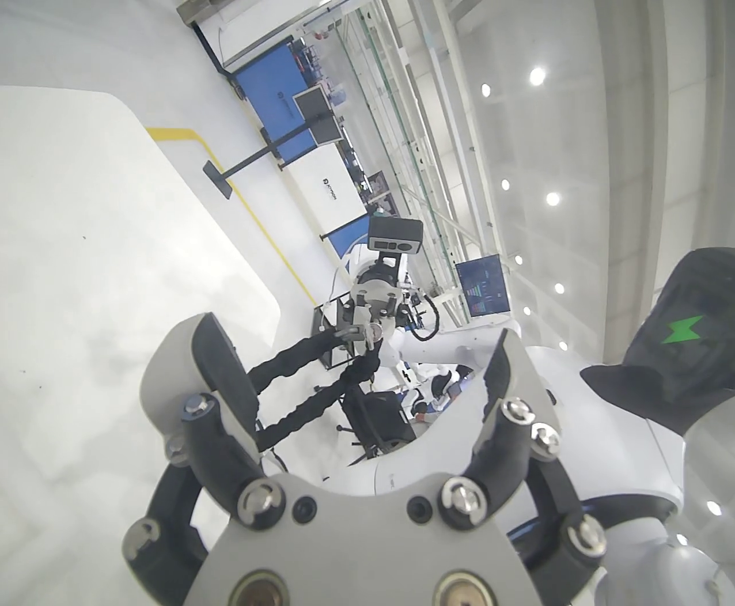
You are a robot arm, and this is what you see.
further back: the spot at pixel (442, 485) or the spot at pixel (170, 182): spot at pixel (170, 182)
further back: the spot at pixel (160, 304) or the spot at pixel (223, 219): spot at pixel (223, 219)
further back: the spot at pixel (629, 313) or the spot at pixel (126, 565): spot at pixel (629, 313)
